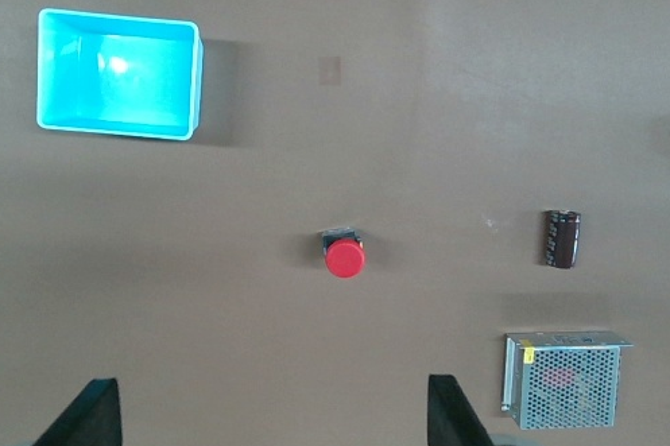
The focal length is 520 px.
the red button @ (x=347, y=256), width
In mm, please. Roughly is fine. Just the number.
Answer: 39
For the log: distance between the blue bin @ (x=119, y=74) and the red button @ (x=347, y=256)? In mm, please. Roughly is fine. Just the number.
Answer: 305
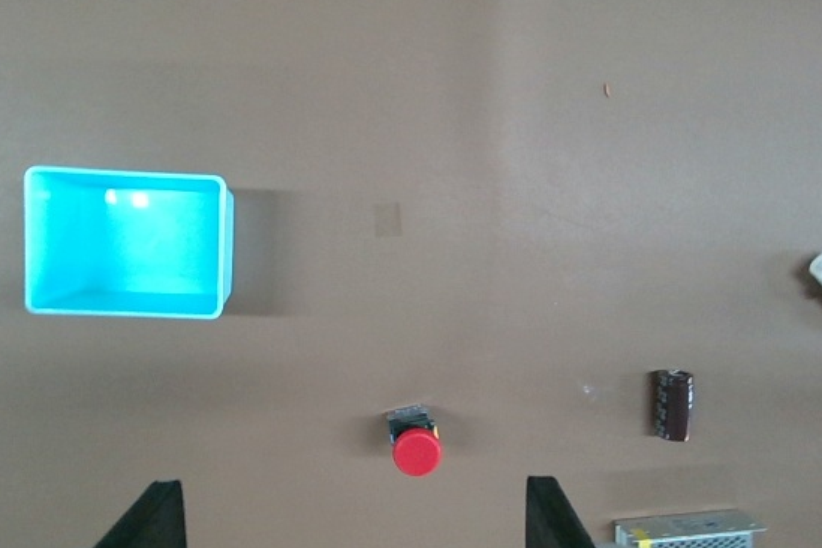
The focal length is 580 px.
the red cap @ (x=415, y=446), width
In mm, please. Roughly is fine. Just the number.
Answer: 39
For the log: distance between the blue bin @ (x=119, y=243) and the red cap @ (x=415, y=446)? In mm, please. Roughly is fine. Just the number.
Answer: 306
